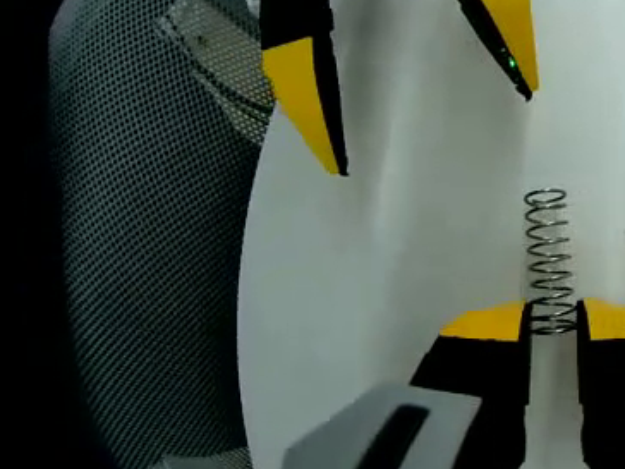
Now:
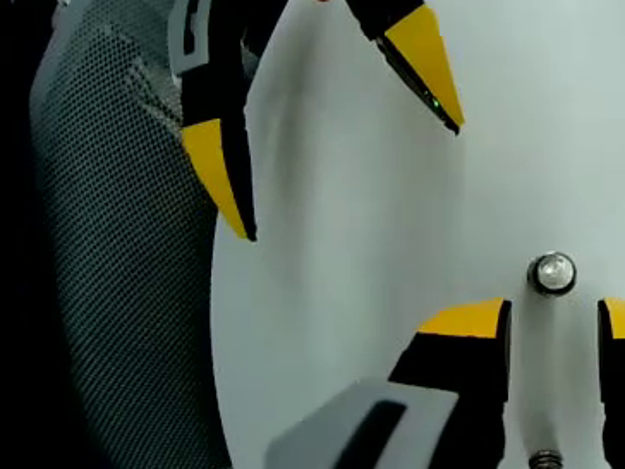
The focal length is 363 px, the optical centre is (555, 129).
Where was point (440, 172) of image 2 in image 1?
[527, 116]
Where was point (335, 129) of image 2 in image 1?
[406, 73]
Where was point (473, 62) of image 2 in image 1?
[557, 10]
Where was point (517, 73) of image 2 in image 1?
[604, 21]
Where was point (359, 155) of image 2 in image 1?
[435, 98]
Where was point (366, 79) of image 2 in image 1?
[441, 24]
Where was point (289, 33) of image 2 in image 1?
out of view
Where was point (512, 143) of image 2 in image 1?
[604, 88]
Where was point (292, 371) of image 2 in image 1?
[338, 342]
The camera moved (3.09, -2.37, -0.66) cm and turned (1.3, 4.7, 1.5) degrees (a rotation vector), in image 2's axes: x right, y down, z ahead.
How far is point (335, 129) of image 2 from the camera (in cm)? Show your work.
In image 1: (406, 73)
Lens distortion: too large to triangulate
Estimated depth ≈ 17.9 cm
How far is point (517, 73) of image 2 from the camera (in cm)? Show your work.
In image 1: (604, 21)
Lens distortion: small
Corrected for the turn = (604, 21) rotated by (-1.3, -4.7, -1.5) degrees = (571, 30)
Shift in x = 571 - 517 = 54 px
Pixels from centre = 571 - 555 = 16 px
Depth = (focal length × move right - pixels from centre × move ahead) / shift = (363 × 3.09 - 16 × (-0.66)) / 54 = (1121.67 - (-10.56)) / 54 = 1132.23 / 54 = 21.0 cm
